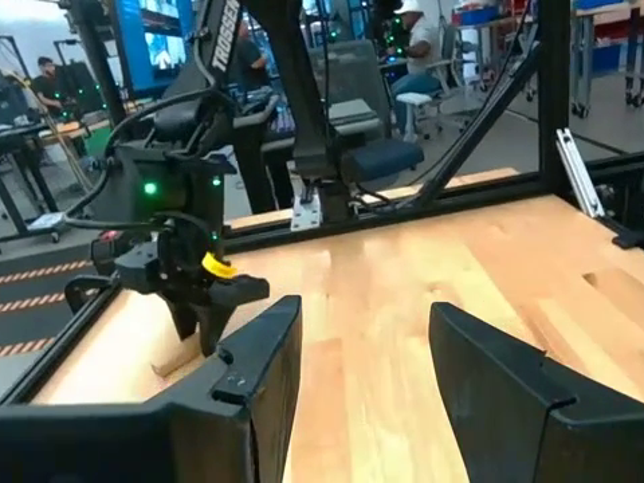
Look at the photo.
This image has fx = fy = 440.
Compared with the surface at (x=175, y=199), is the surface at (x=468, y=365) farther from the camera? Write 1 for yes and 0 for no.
0
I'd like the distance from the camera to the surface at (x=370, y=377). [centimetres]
~40.8 cm.
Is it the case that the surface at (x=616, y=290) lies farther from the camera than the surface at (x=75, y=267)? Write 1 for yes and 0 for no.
0
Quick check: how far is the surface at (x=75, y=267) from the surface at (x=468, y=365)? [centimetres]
~363.5 cm.
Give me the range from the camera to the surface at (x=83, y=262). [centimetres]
~329.7 cm.
